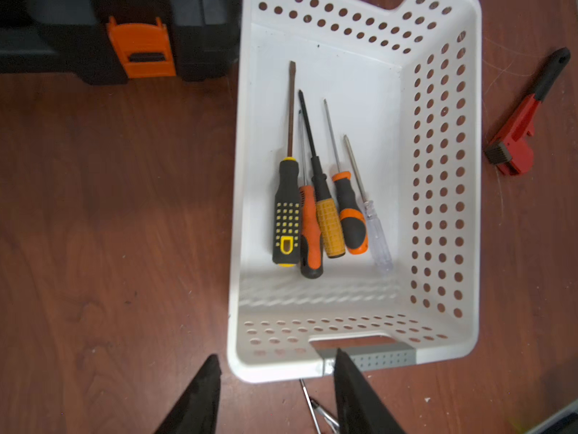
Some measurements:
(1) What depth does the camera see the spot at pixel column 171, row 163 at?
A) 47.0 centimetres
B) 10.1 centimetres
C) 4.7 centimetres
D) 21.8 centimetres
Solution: D)
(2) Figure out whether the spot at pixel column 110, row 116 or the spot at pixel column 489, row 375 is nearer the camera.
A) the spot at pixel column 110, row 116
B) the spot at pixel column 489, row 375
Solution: A)
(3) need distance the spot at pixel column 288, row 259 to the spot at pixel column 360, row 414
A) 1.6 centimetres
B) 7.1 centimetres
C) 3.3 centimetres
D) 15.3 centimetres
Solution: D)
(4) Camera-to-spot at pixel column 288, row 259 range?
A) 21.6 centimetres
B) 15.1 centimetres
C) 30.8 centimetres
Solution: A)
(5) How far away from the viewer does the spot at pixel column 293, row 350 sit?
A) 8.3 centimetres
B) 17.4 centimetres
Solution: B)
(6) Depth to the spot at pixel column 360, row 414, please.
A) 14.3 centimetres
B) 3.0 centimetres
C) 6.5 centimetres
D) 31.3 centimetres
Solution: C)
